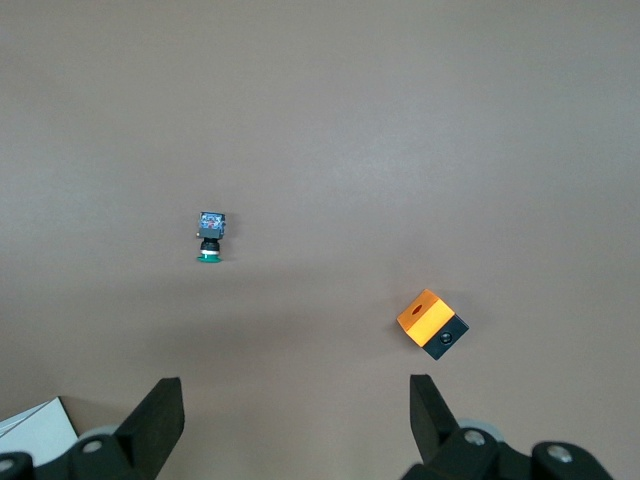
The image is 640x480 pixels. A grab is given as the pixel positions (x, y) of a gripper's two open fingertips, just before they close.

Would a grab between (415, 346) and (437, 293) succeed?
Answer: Yes

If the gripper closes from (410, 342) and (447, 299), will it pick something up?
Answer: Yes

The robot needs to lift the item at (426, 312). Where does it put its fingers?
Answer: [[414, 345], [446, 299]]

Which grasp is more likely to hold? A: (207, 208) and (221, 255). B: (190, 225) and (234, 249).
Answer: B

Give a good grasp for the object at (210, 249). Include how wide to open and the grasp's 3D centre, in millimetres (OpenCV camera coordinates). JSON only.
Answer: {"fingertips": [[196, 235], [231, 239]], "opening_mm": 57, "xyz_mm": [-174, -7, 620]}

